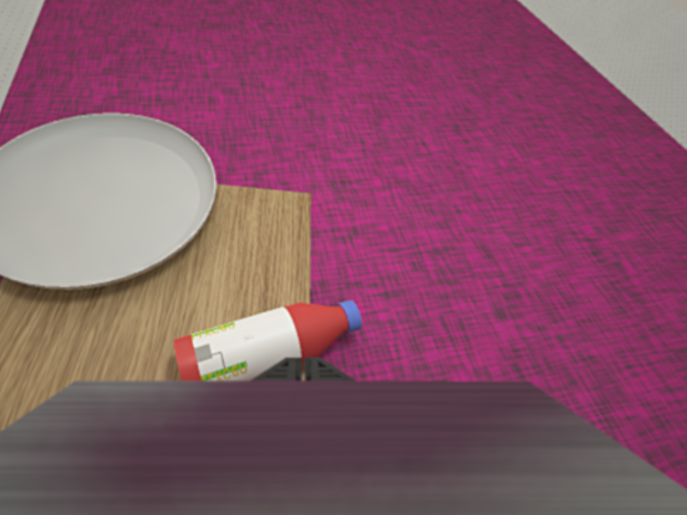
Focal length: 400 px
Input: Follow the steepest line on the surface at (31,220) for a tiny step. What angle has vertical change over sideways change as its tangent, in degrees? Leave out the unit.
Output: 0
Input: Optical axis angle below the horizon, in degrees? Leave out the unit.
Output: 54
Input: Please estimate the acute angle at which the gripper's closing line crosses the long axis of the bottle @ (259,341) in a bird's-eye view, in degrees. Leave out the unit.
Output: 21
